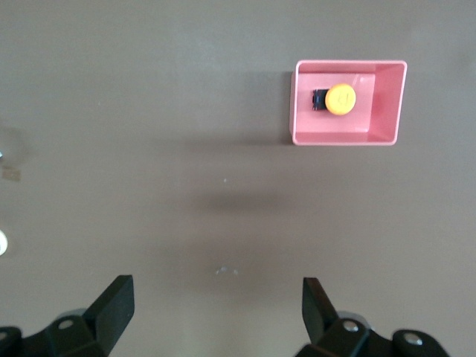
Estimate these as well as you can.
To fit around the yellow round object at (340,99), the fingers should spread 40 millimeters.
